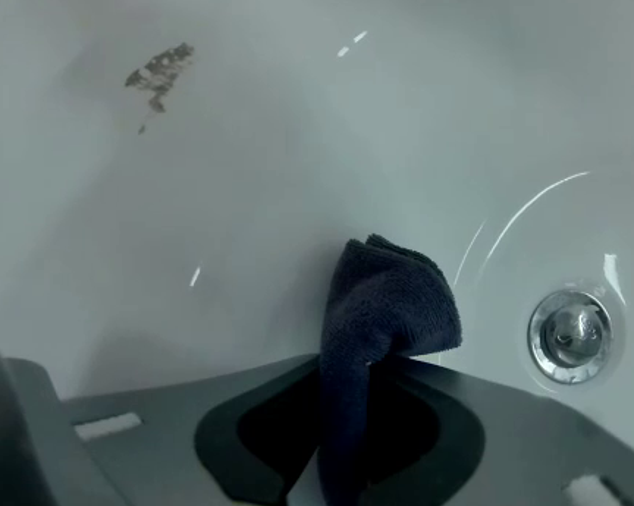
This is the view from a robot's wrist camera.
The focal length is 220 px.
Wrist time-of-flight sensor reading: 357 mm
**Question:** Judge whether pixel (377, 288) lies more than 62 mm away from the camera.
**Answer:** yes

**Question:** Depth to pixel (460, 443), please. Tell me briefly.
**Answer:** 38 mm or so.

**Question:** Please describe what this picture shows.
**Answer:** The picture shows a gripper holding a dark blue cloth over a glossy white basin that has a brownish smear on its surface and a metal drain.

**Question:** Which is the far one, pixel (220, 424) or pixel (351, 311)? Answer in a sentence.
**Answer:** It would be pixel (351, 311).

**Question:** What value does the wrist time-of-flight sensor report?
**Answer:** The wrist time-of-flight sensor reports 357 mm.

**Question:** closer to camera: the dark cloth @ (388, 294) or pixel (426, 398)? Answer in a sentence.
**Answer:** I'd say pixel (426, 398).

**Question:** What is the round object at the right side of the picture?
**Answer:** It is a shiny metal drain.

